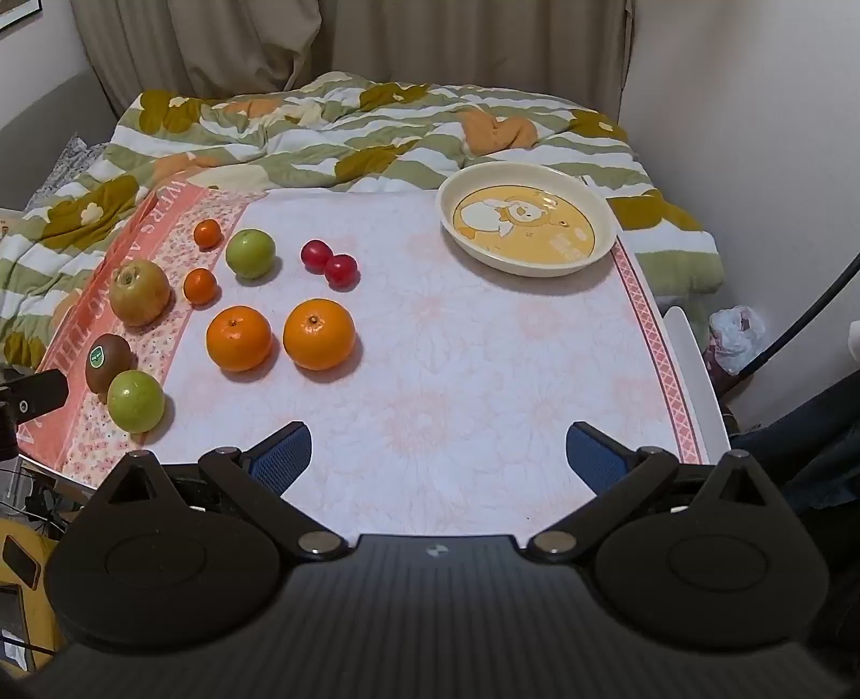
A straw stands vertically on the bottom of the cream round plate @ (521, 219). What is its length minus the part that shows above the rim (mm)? 29
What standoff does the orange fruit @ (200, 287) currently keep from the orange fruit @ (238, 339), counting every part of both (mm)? 74
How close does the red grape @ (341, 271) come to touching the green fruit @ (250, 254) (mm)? 61
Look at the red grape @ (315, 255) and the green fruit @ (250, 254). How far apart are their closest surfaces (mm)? 30
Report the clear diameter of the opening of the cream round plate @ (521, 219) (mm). 191
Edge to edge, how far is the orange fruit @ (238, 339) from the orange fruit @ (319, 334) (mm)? 16
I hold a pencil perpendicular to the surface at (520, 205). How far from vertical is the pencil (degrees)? 2
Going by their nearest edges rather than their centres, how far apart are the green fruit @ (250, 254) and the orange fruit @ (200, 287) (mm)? 19
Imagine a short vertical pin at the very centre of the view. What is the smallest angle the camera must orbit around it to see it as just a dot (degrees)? 35
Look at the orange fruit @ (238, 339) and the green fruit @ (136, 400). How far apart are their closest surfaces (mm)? 53
